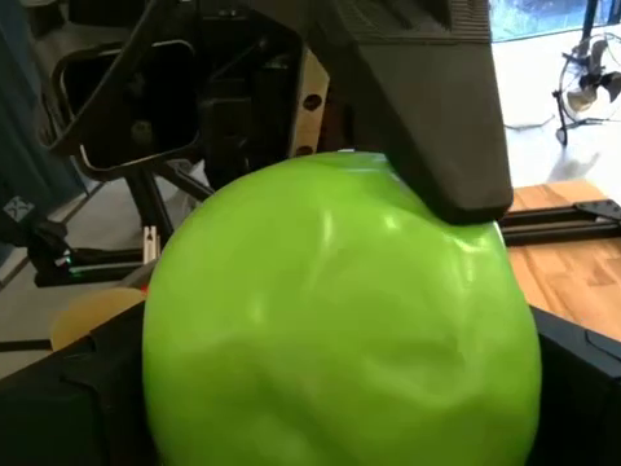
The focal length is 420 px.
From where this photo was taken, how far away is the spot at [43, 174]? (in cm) 288.6
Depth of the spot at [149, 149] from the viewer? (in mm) 151
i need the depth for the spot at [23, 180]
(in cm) 273.3
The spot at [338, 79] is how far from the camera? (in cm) 8.0
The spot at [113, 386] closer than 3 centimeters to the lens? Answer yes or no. no
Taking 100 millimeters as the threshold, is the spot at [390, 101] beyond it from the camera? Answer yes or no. no
